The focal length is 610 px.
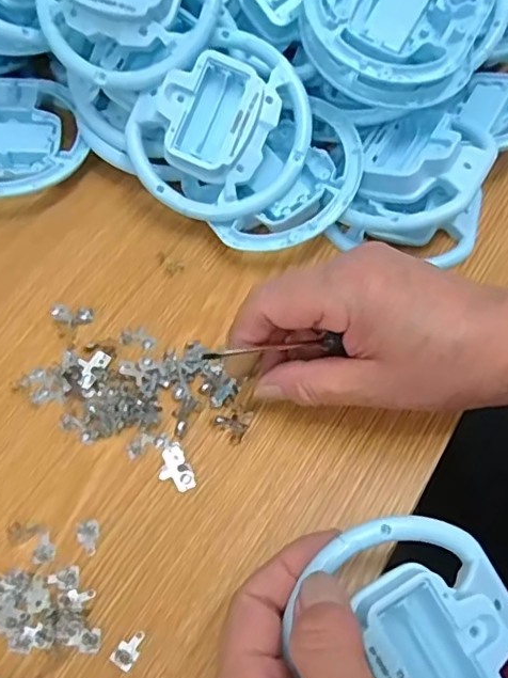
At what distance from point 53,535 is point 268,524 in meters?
0.100

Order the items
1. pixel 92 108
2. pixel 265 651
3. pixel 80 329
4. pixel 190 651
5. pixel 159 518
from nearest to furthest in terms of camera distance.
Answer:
pixel 265 651, pixel 190 651, pixel 159 518, pixel 80 329, pixel 92 108

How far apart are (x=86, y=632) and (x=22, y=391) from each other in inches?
4.95

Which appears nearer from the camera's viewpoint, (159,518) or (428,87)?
(159,518)

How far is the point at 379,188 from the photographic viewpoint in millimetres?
358

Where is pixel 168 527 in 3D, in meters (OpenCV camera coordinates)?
(-0.040, 0.088, 0.278)

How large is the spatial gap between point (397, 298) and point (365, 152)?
0.455ft

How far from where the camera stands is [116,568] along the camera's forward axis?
270mm

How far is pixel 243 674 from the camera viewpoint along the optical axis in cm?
19.5

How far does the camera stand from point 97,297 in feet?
1.141

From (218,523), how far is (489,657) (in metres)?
0.128

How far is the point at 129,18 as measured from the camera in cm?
33.9

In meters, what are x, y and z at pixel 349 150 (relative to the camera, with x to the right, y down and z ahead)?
(0.056, -0.108, 0.362)

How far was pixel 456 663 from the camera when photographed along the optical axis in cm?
21.8

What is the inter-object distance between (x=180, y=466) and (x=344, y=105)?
23.6cm

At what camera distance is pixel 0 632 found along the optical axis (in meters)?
0.254

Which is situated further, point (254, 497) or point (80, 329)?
point (80, 329)

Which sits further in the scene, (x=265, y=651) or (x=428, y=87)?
(x=428, y=87)

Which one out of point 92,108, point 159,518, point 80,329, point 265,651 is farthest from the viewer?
point 92,108

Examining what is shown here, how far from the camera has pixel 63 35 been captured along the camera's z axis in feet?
1.187

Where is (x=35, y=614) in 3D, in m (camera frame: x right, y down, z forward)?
(-0.094, 0.119, 0.255)

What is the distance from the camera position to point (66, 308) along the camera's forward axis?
0.337 meters

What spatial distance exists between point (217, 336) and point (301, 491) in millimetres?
96
